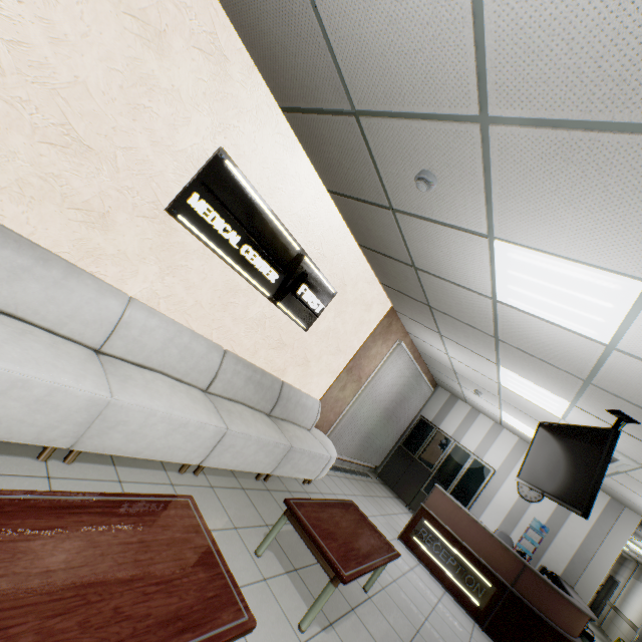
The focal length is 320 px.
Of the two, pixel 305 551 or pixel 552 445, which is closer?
pixel 305 551

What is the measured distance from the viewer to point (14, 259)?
6.90 feet

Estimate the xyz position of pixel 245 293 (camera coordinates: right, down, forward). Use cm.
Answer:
(-87, -32, 371)

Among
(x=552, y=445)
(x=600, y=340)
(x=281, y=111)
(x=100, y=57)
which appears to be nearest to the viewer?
(x=100, y=57)

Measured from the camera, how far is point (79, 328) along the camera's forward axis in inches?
97.2

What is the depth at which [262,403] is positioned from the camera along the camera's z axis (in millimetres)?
4324

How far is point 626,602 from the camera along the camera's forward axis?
13180 millimetres

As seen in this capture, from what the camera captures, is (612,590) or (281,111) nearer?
(281,111)

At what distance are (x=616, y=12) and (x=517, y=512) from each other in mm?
9601

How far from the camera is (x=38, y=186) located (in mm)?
2188

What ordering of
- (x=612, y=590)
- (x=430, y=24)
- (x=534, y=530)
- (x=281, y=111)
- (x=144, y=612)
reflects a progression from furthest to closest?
1. (x=612, y=590)
2. (x=534, y=530)
3. (x=281, y=111)
4. (x=430, y=24)
5. (x=144, y=612)

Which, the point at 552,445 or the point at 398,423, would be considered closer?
the point at 552,445

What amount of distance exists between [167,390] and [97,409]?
0.65 m

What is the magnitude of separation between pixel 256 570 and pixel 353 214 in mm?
3661

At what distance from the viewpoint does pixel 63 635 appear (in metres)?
1.00

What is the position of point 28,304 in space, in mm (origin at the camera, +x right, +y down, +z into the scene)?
(-2000, -113, 2195)

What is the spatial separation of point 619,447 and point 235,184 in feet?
19.6

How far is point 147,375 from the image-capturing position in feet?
9.27

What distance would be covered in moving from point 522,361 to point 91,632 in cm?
462

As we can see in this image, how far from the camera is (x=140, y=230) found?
8.90 ft

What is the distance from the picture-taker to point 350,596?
3.27m

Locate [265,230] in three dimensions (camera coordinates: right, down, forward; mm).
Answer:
(-597, -974, 3443)

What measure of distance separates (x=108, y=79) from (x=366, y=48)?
174 cm
